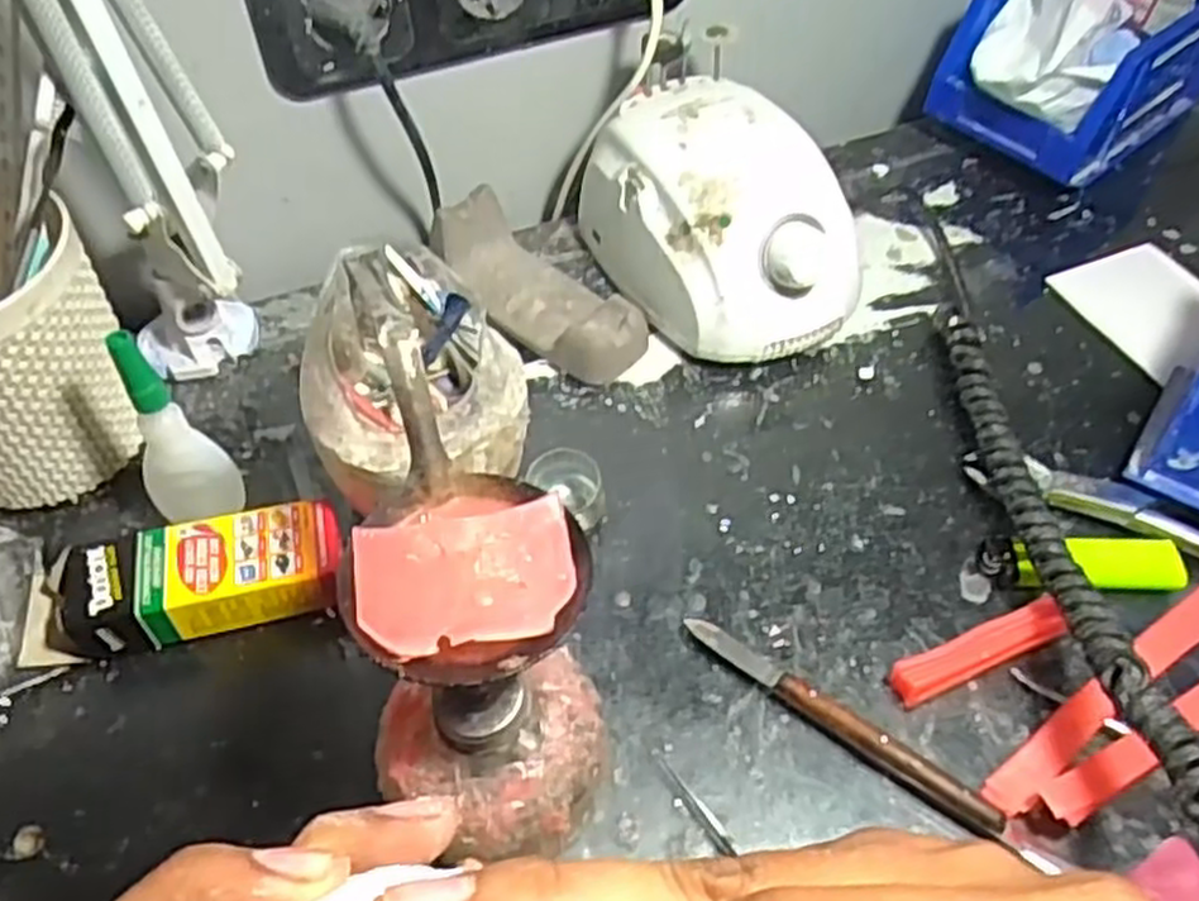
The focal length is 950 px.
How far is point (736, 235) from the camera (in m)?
0.445
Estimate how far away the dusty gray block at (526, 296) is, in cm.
48.6
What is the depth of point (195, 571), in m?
0.369
